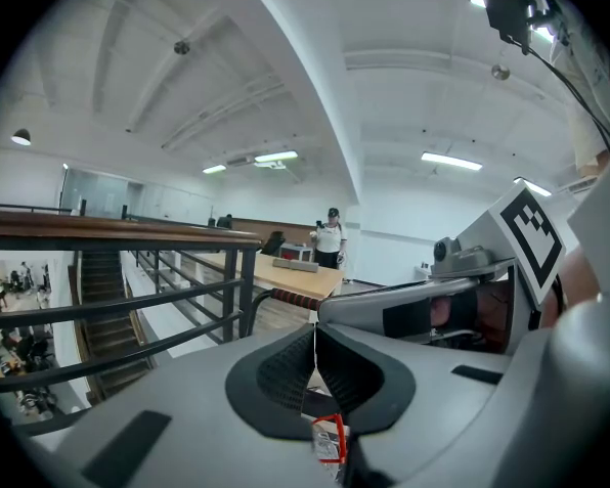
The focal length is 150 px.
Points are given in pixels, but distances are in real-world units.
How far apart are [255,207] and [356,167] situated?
3963 mm

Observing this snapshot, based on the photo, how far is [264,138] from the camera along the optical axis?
3.566 metres

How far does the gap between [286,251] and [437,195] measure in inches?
178.18

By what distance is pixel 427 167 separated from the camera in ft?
9.804

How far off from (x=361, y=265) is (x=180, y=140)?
20.952ft

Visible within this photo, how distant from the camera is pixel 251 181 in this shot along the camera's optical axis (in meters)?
5.658

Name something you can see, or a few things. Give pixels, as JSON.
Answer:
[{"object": "jug", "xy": [325, 440]}]

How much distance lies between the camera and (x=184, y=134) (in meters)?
3.199

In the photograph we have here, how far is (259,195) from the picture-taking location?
217.06 inches

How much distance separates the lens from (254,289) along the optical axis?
2.683 m

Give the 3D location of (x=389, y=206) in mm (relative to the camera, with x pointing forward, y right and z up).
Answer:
(3740, 2215, 1011)

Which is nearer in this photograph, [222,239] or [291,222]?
[222,239]

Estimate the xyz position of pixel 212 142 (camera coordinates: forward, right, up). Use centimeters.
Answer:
(384.4, -278.5, 304.4)

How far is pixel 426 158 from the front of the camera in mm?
2198

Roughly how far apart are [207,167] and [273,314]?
632.3 cm

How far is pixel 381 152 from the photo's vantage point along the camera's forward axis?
322.4 cm

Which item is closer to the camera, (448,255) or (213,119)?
(448,255)

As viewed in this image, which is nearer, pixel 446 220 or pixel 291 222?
pixel 446 220
